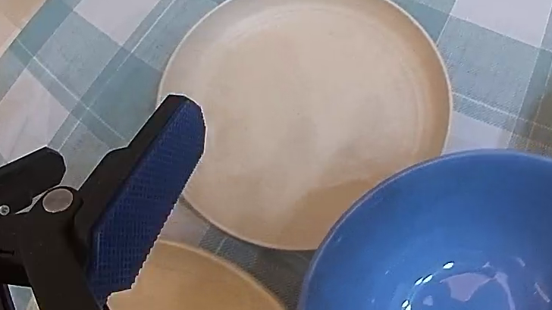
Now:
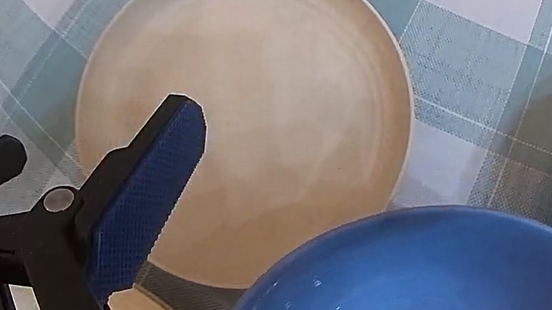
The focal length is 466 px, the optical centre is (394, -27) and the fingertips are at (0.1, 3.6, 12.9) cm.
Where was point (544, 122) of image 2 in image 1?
out of view
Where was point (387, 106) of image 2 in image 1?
[428, 100]
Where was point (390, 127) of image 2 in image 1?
[431, 116]
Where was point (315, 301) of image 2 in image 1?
[374, 252]
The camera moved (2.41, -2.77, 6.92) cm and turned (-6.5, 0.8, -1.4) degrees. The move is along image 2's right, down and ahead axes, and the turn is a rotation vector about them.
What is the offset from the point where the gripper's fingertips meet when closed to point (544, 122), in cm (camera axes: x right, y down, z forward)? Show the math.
Same point in image 1: out of view, so can't triangulate
Depth by eye ≈ 29.4 cm
Right of the camera ≈ 10.2 cm
Down from the camera ≈ 10.1 cm
From the fingertips = (right, down, depth) - fingertips = (10.2, 10.1, 29.4) - (0.1, 3.6, 12.9) = (10.1, 6.5, 16.5) cm
Between the fingers? no
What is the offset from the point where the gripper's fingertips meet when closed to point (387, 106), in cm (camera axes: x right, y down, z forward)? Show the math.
Same point in image 1: (428, 100)
Lens distortion: small
Corrected for the turn = (428, 100) rotated by (6.5, -0.8, 1.4) degrees = (418, 45)
Disparity in y = 45 - 106 = -61 px
Pixels from centre = 45 - (-27) = 72 px
Depth = (focal length * move down - pixels from centre * move ahead) / disparity = (466 * (-2.77) - 72 * 6.92) / (-61) = (-1290.82 - 498.24) / (-61) = -1789.06 / (-61) = 29.3 cm
Right of the camera ≈ -0.5 cm
Down from the camera ≈ 8.6 cm
From the fingertips = (right, down, depth) - fingertips = (-0.5, 8.6, 29.3) - (0.1, 3.6, 12.9) = (-0.6, 5.0, 16.4) cm
Between the fingers? no
